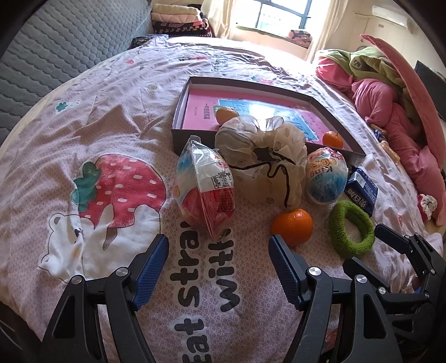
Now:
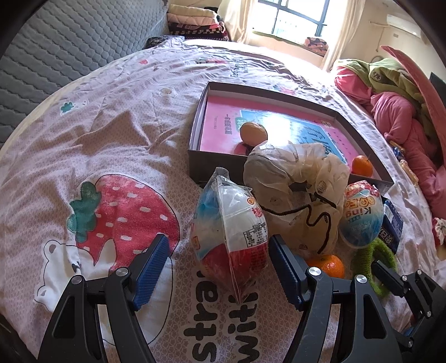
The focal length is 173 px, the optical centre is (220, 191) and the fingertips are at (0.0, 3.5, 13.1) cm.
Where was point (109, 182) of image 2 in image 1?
[108, 160]
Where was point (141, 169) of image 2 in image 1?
[133, 149]
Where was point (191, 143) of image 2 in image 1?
[174, 126]
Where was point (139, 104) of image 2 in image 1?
[129, 99]
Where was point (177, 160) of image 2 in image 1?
[163, 142]
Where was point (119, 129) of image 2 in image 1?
[112, 121]
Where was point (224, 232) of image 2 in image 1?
[196, 177]
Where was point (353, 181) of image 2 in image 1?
[317, 148]
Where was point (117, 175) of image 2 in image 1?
[114, 154]
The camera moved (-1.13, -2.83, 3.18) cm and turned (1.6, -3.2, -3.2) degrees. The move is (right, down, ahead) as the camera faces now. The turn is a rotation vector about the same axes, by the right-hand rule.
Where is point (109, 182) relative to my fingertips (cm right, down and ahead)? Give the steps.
Match in image 1: (108, 160)
Lens distortion: too large to triangulate
Depth by eye ≈ 13.6 cm
Right of the camera ≈ -10.2 cm
Down from the camera ≈ -0.9 cm
Offset = (right, down, depth) − fingertips = (-10.2, -0.9, 13.6) − (0.0, 3.5, 13.1) = (-10.2, -4.4, 0.5) cm
Between the fingers? no
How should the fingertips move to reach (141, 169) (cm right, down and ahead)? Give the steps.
Match in image 1: (133, 149)
Lens distortion: too large to triangulate
Depth by eye ≈ 15.9 cm
Right of the camera ≈ -7.9 cm
Down from the camera ≈ -2.2 cm
Offset = (right, down, depth) − fingertips = (-7.9, -2.2, 15.9) − (0.0, 3.5, 13.1) = (-7.9, -5.7, 2.8) cm
Between the fingers? no
